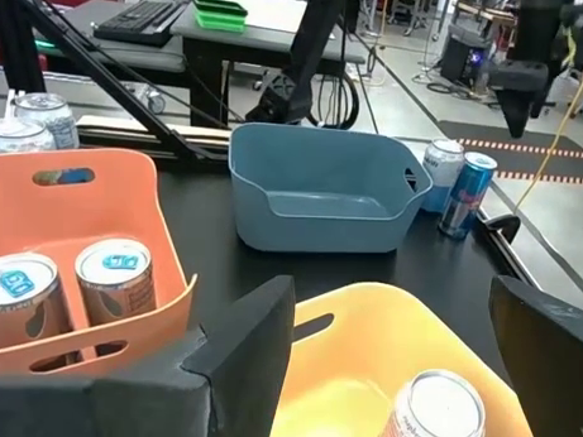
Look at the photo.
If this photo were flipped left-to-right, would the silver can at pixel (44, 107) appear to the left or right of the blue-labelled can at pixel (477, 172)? Right
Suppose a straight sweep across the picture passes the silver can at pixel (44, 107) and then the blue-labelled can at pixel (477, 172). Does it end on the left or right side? Right
